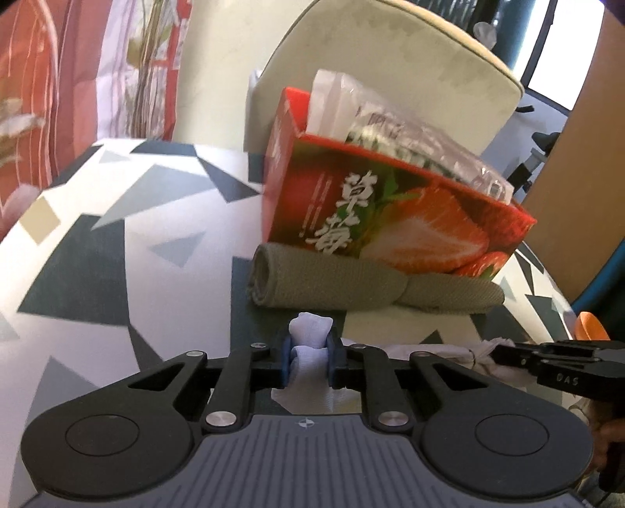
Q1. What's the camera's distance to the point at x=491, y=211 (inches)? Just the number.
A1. 10.2

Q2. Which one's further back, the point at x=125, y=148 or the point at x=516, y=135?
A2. point at x=516, y=135

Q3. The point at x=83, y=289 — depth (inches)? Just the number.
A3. 7.5

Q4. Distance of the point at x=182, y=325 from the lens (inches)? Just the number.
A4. 8.0

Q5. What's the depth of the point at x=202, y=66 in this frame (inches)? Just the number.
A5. 46.4

